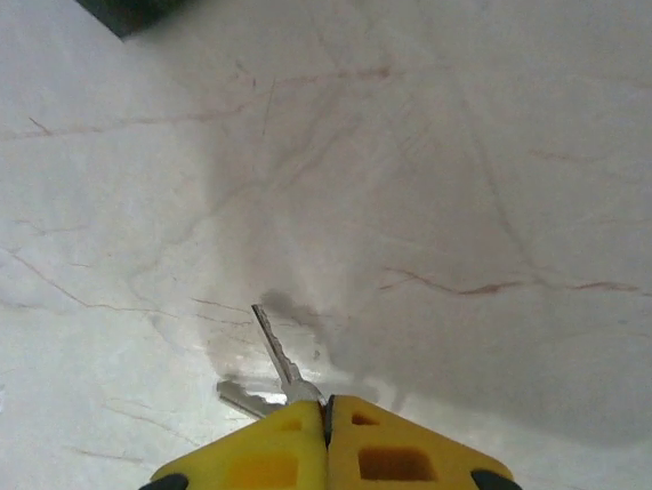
What depth does the camera see the table seen at [497, 152] at, in cm?
About 9.7cm
Can you tell how far the key seen at [274, 348] is from the camera, in cm?
About 11.6cm
Has pixel [254, 30] got more than 6cm of space between it and the camera? Reply YES or NO.
YES
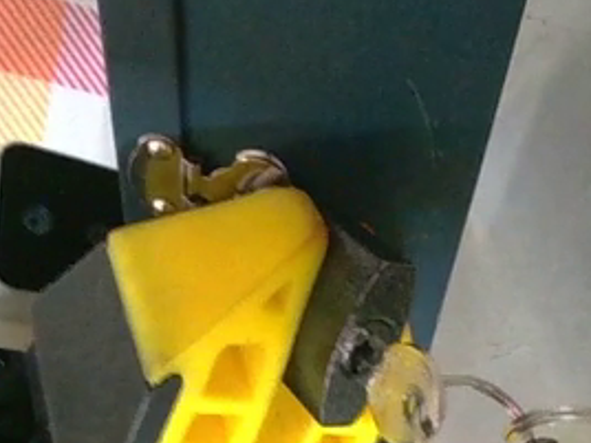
What depth does the camera see the padlock seen at [351, 320] at, in cm?
About 14.1cm
Can you tell how far the key seen at [400, 391] is from the camera, in cm?
About 14.2cm
Has pixel [38, 161] got more than 40cm of space between it and the camera? Reply YES or NO.
NO
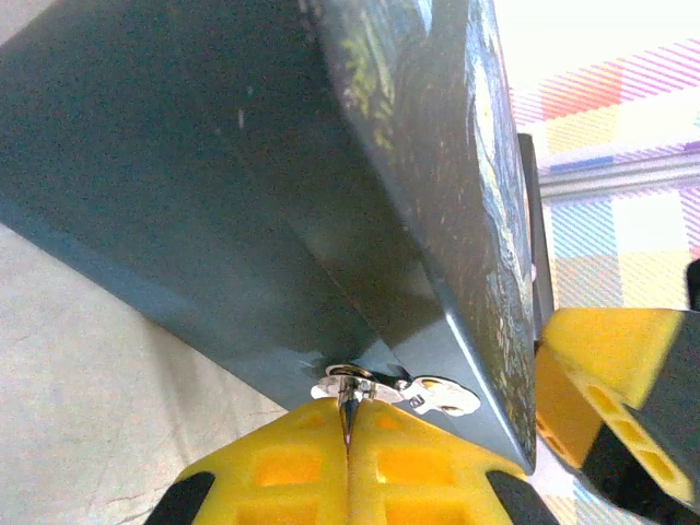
What depth does the camera see pixel [88, 238] at, in cm?
About 7.6cm
Can you tell how far pixel [500, 403] is from the camera, in cm?
About 9.7cm
Has pixel [37, 489] got more than 4cm of space between it and the camera? Reply YES or NO.
YES
